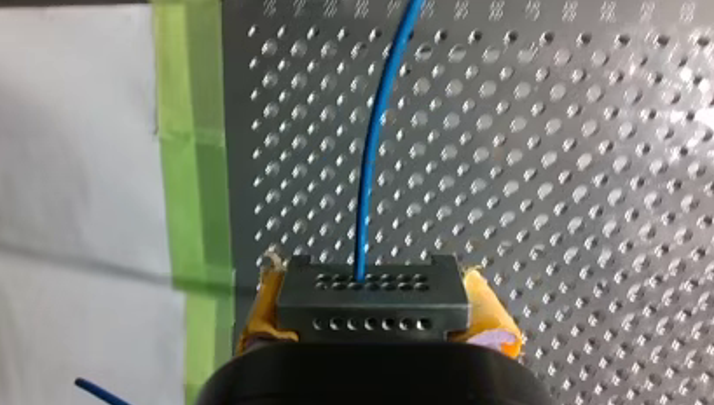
[request] Between the dark grey connector block seen at (372, 309) and the perforated table seen at (557, 168), which is further from where the shot was taken?
[reply] The perforated table
[request] camera to the spot at pixel (137, 61) distance pls
[reply] 0.369m
[request] For the log: distance between the dark grey connector block seen at (372, 309) and the perforated table seen at (557, 168)?
[reply] 0.237m
[request] Measure how far the spot at pixel (137, 61) and the spot at pixel (606, 330) are from each other.
[reply] 0.361m
